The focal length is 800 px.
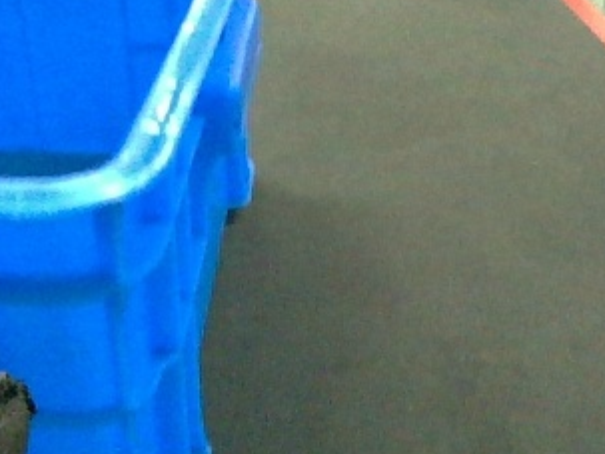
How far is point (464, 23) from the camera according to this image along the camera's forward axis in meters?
0.874

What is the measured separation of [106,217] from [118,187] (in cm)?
1.1

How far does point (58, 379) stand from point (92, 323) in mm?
23

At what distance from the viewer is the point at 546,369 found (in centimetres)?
39.3

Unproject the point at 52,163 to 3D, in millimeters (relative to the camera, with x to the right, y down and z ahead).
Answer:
(-162, -42, 514)

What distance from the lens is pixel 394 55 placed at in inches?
30.76

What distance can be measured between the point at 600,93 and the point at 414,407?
0.454m

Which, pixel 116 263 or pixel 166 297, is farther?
pixel 166 297

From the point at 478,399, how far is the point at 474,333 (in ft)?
0.161

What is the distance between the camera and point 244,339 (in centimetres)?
40.2

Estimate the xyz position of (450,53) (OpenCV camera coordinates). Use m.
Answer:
(0.145, -0.172, 0.791)

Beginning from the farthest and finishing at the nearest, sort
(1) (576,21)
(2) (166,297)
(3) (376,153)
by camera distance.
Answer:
(1) (576,21) > (3) (376,153) > (2) (166,297)

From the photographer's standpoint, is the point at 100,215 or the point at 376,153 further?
the point at 376,153

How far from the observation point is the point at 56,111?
51.1 centimetres

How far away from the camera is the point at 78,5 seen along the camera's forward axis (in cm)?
47.4

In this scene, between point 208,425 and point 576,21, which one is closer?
point 208,425

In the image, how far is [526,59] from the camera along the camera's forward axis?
2.579 feet

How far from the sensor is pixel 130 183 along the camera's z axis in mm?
190

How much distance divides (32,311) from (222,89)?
0.388ft

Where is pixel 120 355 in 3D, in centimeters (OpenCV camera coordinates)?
(-5.1, 3.6, 22.4)

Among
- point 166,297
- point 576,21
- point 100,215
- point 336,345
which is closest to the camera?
point 100,215

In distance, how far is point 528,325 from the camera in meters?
0.422

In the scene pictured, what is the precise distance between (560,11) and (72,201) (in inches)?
33.39
